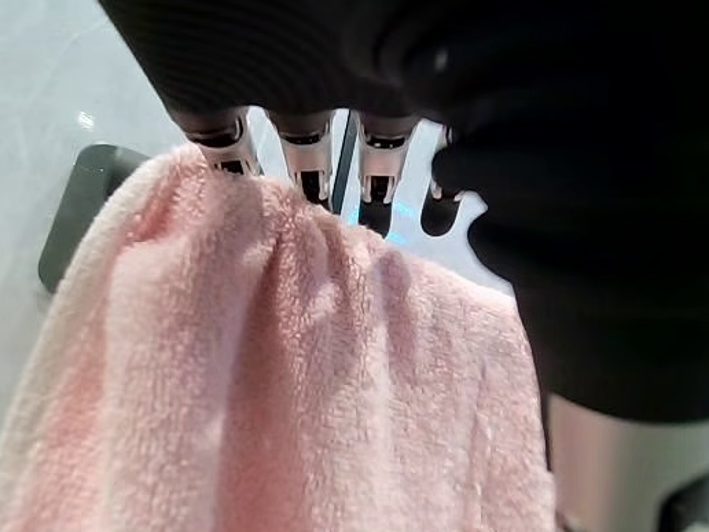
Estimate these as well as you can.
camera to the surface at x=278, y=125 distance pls 11.9 cm
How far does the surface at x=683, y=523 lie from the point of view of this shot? 6.4 cm
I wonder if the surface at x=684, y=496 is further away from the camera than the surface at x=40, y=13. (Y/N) N
